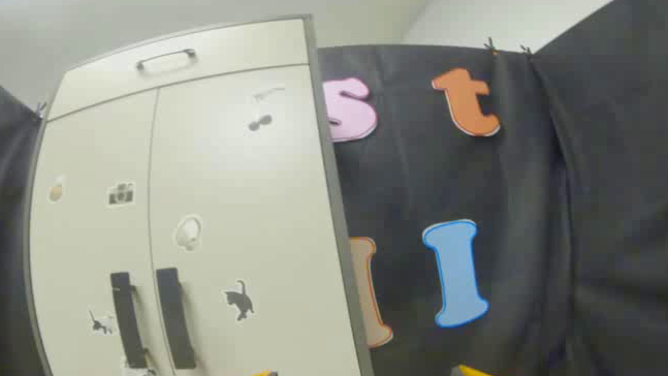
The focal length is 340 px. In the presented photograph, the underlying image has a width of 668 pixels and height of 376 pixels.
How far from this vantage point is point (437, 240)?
88.7cm

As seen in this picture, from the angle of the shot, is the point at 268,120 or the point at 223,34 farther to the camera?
the point at 223,34

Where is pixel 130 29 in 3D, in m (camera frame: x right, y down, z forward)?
(-1.423, -1.320, 1.741)

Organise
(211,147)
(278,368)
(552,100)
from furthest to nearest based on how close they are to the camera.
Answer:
1. (552,100)
2. (211,147)
3. (278,368)

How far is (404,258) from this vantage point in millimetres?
868

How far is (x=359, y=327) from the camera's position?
0.389 m

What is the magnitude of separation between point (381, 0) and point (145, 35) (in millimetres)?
1686

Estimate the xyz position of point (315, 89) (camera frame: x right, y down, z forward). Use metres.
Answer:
(-0.032, -0.181, 0.512)

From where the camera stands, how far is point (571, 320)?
754 millimetres

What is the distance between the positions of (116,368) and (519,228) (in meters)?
1.092

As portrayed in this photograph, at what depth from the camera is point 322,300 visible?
0.400m

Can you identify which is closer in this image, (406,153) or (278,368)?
(278,368)

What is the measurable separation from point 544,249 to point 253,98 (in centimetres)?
92.8

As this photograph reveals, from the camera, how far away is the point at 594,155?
74.0 centimetres

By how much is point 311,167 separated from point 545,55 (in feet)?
3.429

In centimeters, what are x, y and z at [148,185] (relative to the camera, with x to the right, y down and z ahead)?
(-27.8, -1.4, 44.0)

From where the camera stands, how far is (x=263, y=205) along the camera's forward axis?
0.440 meters

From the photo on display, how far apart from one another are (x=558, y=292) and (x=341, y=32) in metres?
2.435

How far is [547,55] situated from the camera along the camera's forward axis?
91.6cm

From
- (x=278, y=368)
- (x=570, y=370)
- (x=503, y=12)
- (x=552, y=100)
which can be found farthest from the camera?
(x=503, y=12)

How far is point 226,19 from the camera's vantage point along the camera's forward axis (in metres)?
1.991

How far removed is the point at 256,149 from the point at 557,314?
1005mm

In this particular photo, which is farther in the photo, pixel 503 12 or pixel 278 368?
pixel 503 12
